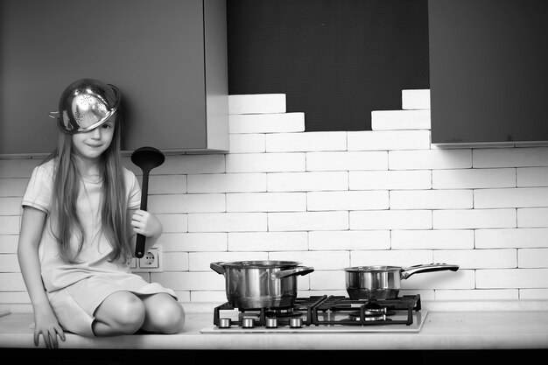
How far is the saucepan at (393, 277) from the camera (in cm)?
292.0
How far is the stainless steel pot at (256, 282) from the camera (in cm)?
276.6
